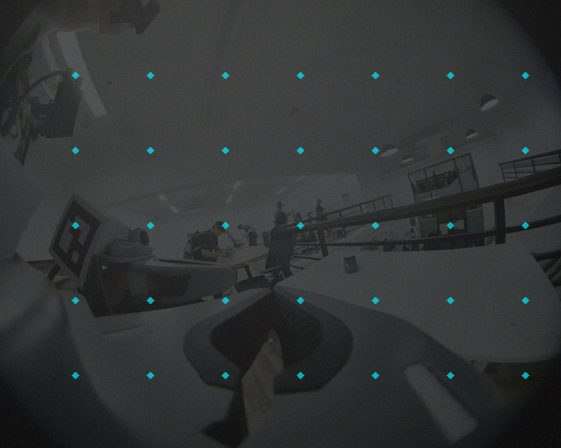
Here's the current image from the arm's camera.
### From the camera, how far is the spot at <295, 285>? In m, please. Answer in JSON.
{"answer_m": 0.77}

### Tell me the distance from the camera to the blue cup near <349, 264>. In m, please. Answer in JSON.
{"answer_m": 0.71}

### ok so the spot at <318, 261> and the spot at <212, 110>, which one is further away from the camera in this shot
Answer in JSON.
{"answer": "spot at <212, 110>"}

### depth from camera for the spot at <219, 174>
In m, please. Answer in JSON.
{"answer_m": 2.56}

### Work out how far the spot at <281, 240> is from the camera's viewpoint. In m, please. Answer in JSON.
{"answer_m": 1.86}

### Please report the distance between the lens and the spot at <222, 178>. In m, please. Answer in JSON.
{"answer_m": 2.59}

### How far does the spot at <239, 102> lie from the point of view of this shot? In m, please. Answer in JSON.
{"answer_m": 2.12}

